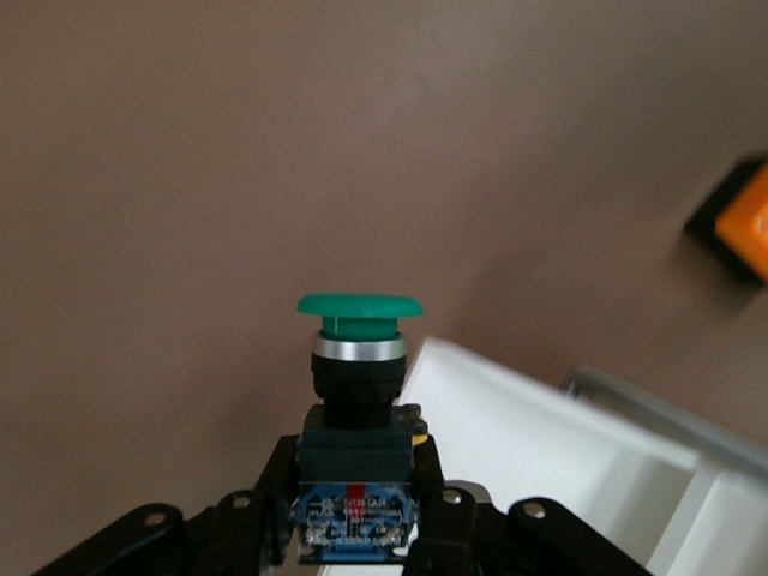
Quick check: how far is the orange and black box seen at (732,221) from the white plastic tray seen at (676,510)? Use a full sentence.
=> The 3D distance between the orange and black box seen at (732,221) and the white plastic tray seen at (676,510) comes to 0.202 m.
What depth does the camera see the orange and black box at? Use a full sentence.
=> The orange and black box appears at a camera distance of 0.315 m.
